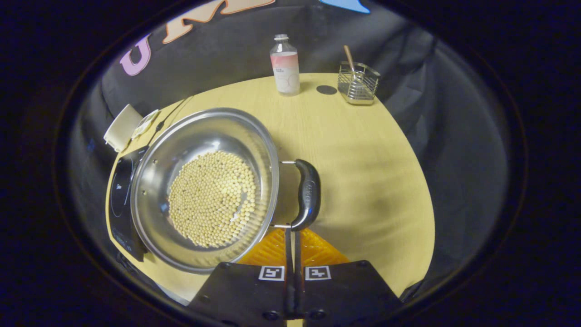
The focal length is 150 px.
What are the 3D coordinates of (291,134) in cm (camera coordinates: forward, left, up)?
(27.6, -0.1, 7.1)

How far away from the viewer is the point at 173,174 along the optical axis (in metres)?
0.237

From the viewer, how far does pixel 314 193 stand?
13.4cm

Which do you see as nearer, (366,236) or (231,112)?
(366,236)

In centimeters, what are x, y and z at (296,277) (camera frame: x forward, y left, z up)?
(6.4, -0.3, -7.5)

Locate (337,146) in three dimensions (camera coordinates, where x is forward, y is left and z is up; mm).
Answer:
(253, -85, 41)

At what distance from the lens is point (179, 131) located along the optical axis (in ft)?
0.716

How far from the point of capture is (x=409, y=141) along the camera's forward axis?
1.953ft

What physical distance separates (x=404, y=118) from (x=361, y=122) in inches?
19.34

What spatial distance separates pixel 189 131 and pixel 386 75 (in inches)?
26.66

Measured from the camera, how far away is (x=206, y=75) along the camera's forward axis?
1.195 feet

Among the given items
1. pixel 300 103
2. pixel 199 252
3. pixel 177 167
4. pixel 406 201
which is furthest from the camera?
pixel 300 103

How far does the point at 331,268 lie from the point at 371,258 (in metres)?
0.159

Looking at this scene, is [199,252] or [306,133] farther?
[306,133]

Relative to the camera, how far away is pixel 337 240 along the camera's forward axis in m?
0.176

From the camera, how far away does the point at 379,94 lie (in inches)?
19.07

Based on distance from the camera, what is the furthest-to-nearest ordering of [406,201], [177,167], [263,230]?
1. [177,167]
2. [406,201]
3. [263,230]

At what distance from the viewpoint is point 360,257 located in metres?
0.156

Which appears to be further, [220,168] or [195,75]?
[195,75]

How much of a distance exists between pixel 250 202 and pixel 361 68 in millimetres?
445

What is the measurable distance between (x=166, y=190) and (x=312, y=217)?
11.67 inches

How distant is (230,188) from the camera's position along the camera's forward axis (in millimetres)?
218

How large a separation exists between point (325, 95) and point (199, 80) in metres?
0.466
